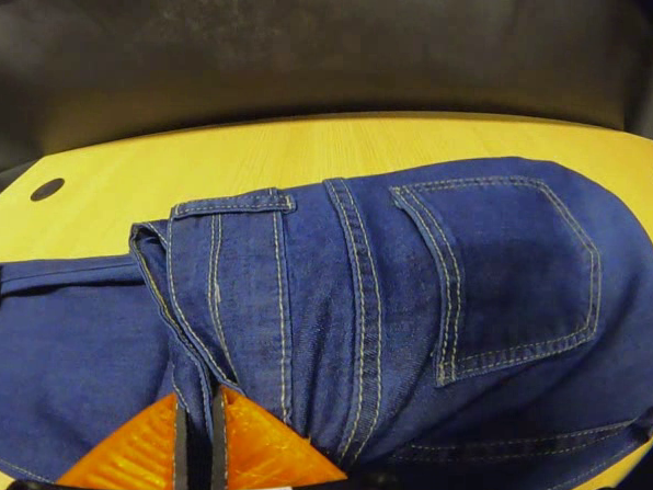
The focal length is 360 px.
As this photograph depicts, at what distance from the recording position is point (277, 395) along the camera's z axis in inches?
4.85

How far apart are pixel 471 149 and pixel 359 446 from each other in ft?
1.179

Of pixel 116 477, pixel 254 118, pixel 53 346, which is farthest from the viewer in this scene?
pixel 254 118

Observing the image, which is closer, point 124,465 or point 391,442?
point 124,465

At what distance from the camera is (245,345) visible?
13.5 cm

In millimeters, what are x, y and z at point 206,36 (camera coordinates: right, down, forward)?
(-119, -288, 342)

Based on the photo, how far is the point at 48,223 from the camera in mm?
312

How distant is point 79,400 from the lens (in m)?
0.142

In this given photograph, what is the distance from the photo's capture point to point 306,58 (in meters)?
0.380

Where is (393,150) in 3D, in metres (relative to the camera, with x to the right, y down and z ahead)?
(0.080, -0.114, 0.376)

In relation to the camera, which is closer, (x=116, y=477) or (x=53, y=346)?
(x=116, y=477)

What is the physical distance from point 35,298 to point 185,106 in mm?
349

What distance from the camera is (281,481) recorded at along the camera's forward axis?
7.8 centimetres

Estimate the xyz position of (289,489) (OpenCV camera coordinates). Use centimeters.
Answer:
(-0.2, 7.0, 7.1)

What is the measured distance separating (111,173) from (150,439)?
0.408 meters

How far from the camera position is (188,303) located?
147mm

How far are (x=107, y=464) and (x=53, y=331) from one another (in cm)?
16.7

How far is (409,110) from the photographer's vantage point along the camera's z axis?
0.449 metres

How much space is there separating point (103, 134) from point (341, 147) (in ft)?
1.182

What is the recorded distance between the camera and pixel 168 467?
77 millimetres

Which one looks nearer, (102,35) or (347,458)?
(347,458)

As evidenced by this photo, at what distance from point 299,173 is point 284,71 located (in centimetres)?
16.7

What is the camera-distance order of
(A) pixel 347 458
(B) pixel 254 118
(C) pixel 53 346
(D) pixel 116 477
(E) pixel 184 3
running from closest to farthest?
(D) pixel 116 477 → (A) pixel 347 458 → (C) pixel 53 346 → (E) pixel 184 3 → (B) pixel 254 118
